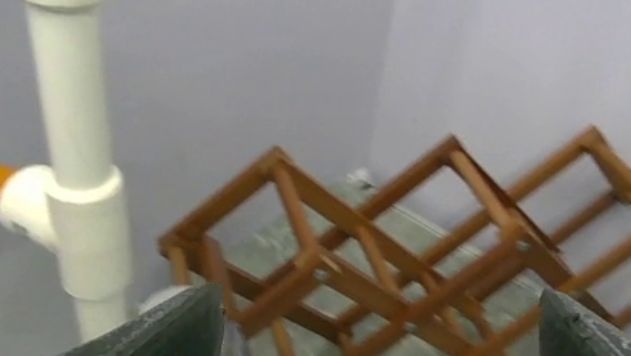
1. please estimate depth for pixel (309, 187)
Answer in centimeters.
53.3 cm
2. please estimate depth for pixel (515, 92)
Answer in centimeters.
73.7 cm
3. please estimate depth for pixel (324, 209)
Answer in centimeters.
55.3 cm
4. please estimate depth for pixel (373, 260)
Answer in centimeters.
54.2 cm
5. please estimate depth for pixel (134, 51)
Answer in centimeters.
57.2 cm
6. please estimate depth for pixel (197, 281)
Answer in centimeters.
54.8 cm
